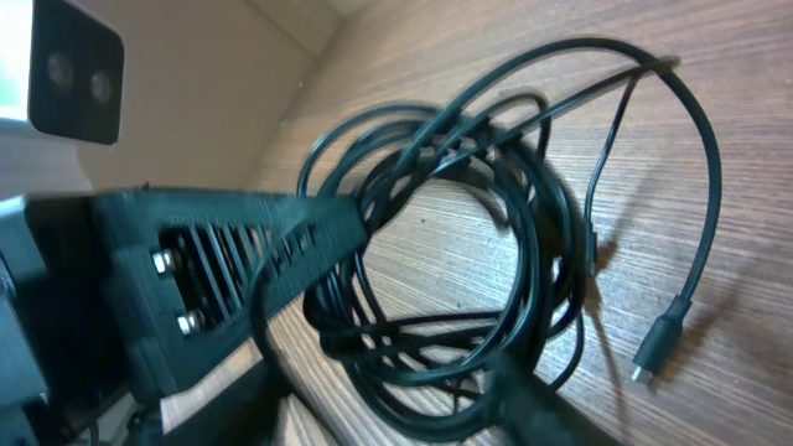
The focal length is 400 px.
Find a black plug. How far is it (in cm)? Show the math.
Location: (659, 342)
Endpoints: (635, 381), (687, 298)
Apparent span = √((687 − 635)² + (381 − 298)²) = 98 px
True span ≈ 4.2 cm
Depth = focal length × true span ÷ apparent span = 400 × 4.2 ÷ 98 = 17.1 cm
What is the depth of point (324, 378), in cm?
33.5
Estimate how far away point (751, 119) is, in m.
0.188
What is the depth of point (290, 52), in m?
0.827
